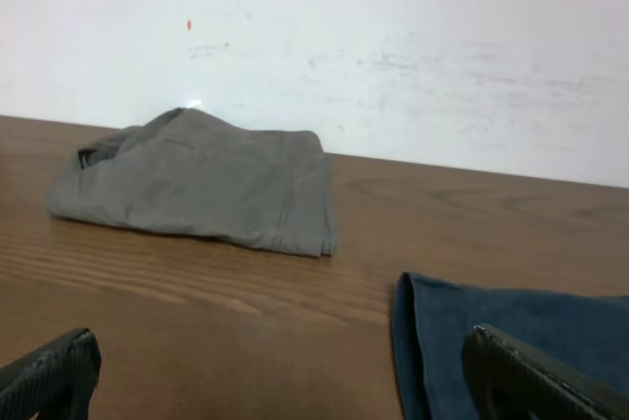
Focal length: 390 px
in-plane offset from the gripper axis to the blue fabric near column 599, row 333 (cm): 25.6 right, 15.3 down
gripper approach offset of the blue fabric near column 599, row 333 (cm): 16.5
